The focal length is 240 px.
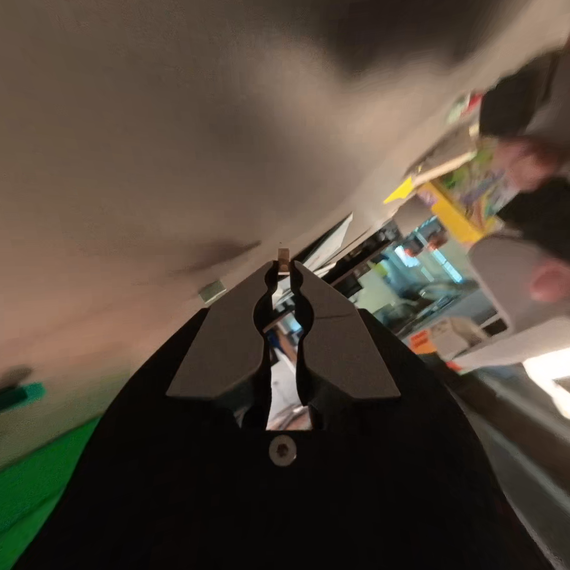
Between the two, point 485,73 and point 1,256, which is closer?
point 1,256

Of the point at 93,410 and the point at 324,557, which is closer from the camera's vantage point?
the point at 324,557

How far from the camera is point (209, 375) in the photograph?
2.77 inches

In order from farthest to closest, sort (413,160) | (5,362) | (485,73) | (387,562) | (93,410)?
(93,410) > (413,160) > (485,73) > (5,362) > (387,562)

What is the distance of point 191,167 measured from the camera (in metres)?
0.065

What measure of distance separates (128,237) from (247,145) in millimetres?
45

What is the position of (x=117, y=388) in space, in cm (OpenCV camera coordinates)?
(-17.6, 10.9, 25.1)

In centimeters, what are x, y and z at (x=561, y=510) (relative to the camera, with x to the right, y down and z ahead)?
(188.9, 154.1, 163.5)

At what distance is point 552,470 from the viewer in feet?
7.694

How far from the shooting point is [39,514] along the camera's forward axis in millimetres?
214

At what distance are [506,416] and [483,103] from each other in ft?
14.339

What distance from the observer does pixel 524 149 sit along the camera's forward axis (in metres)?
0.119

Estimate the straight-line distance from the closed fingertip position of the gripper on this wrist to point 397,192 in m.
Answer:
0.248

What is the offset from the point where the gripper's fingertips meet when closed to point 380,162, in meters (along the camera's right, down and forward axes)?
(0.067, -0.072, 0.013)

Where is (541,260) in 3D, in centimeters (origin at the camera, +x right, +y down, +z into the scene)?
(11.5, -1.1, 10.7)

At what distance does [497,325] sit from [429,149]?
0.566ft

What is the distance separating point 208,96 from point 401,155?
0.178 m

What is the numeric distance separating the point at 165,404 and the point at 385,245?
2.436 meters

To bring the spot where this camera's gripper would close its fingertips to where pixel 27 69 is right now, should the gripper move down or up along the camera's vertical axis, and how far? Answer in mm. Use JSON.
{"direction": "up", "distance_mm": 16}

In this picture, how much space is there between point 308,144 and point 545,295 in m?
0.124

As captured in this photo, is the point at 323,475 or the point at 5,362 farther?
the point at 5,362

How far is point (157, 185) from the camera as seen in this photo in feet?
0.206

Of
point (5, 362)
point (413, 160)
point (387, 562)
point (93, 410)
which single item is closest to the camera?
point (387, 562)

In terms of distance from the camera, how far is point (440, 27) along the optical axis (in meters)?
0.082

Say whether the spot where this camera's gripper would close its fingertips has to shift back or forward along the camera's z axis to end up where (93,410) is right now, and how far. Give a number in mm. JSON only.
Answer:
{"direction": "forward", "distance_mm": 119}

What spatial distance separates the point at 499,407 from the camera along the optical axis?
321.1 centimetres

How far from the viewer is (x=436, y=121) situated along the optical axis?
16.8cm
